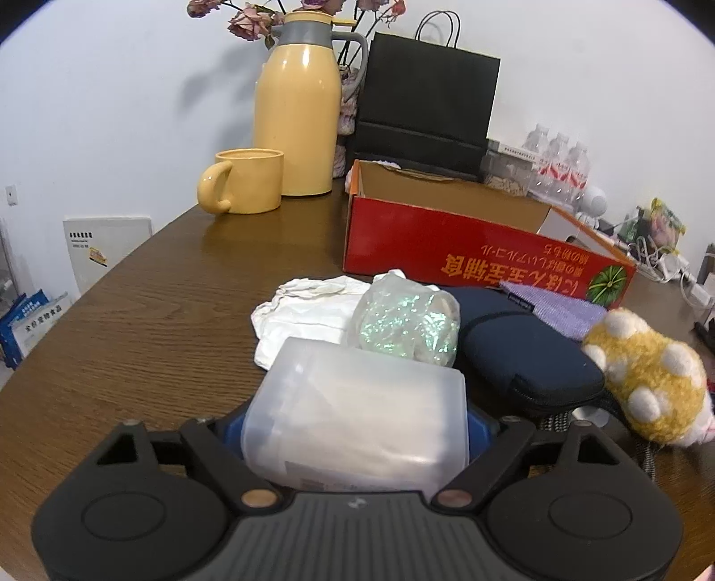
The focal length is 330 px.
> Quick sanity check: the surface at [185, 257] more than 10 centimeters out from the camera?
Yes.
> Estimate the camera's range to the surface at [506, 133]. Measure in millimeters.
About 636 millimeters.
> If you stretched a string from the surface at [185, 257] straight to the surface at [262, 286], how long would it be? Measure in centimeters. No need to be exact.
About 10 centimeters.
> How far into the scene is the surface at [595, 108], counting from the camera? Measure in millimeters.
About 551 millimeters.
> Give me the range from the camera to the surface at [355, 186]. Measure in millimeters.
About 283 millimeters.
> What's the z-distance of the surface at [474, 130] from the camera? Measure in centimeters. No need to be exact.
About 54 centimeters.
